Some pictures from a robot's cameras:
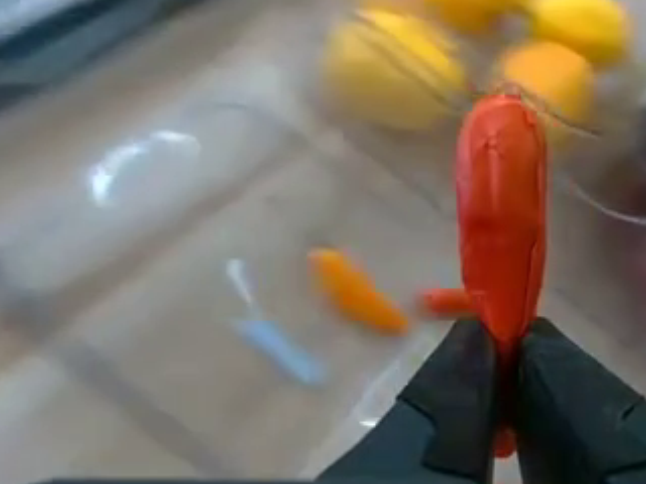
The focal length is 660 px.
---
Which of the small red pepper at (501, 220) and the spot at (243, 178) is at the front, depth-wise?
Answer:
small red pepper at (501, 220)
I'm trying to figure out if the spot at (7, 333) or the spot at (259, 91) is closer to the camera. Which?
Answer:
spot at (7, 333)
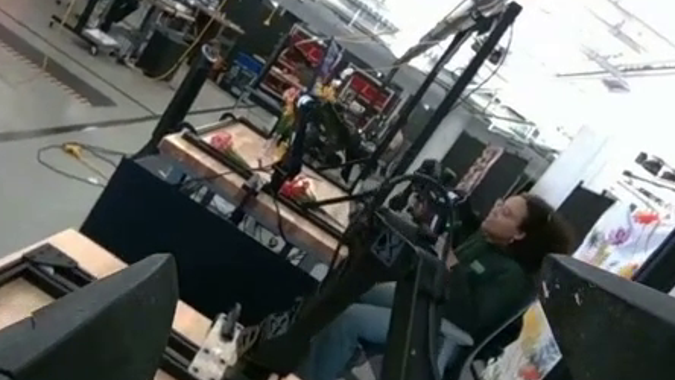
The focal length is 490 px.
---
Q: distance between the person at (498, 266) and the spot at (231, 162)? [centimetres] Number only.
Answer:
112.0
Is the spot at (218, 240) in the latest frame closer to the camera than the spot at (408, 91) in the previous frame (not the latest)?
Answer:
No.
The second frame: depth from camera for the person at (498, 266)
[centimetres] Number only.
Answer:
196.0
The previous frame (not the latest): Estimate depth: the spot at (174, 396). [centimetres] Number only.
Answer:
27.0
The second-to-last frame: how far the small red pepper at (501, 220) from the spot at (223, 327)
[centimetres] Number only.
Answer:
20.8
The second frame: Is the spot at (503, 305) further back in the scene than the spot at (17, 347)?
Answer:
Yes.
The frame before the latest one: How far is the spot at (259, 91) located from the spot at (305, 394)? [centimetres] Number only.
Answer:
15.4
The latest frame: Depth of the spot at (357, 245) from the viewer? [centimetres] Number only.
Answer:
60.7
